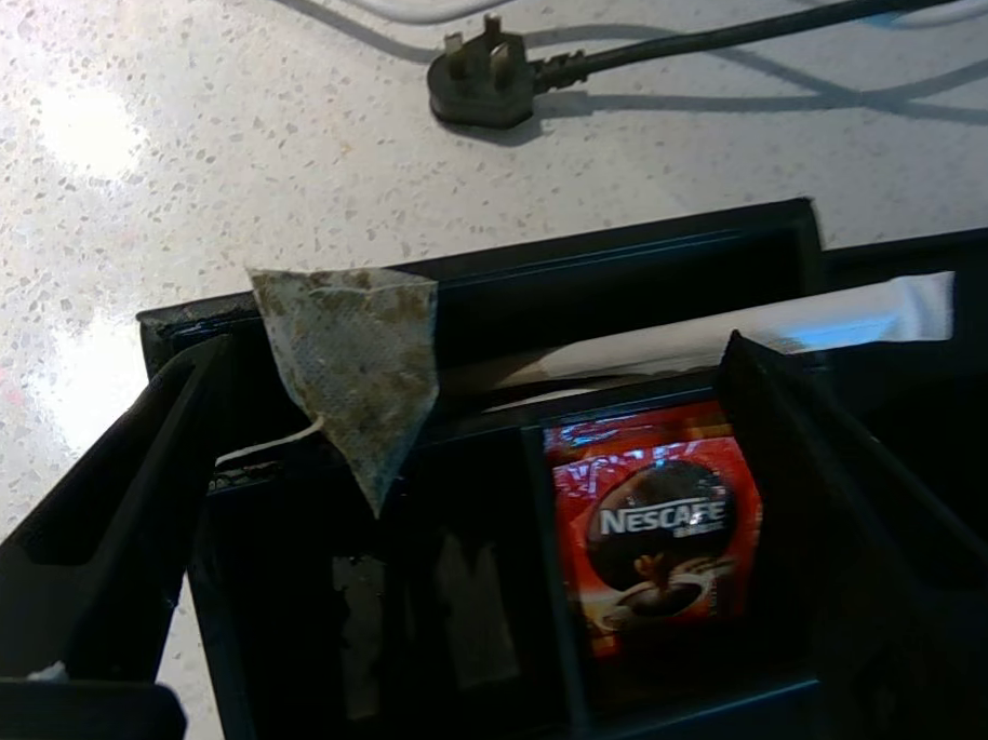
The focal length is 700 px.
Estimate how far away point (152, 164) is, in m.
0.25
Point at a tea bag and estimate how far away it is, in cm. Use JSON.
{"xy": [348, 317], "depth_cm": 13.0}
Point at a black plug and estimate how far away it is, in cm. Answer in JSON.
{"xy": [482, 71], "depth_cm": 24.8}
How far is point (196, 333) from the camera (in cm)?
13.1
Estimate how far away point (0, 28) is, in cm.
25.2
